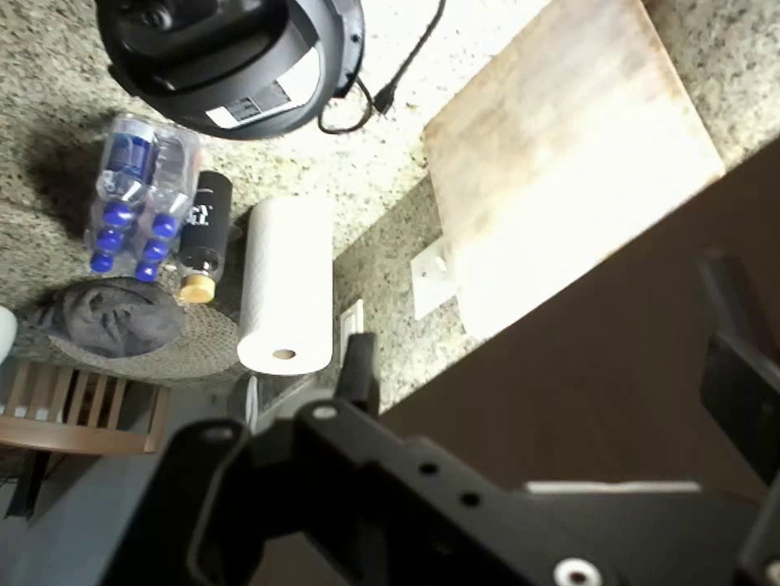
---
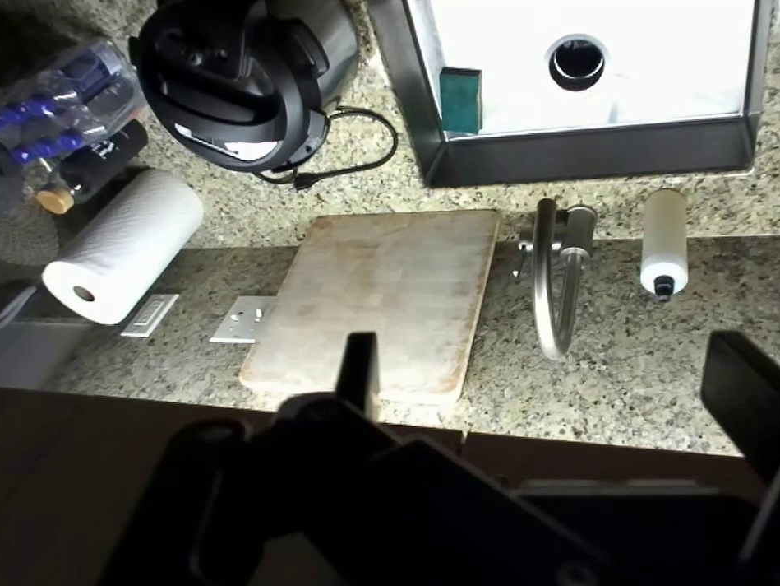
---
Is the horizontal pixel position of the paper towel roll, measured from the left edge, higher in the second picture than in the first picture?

No

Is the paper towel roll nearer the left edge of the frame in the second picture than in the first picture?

Yes

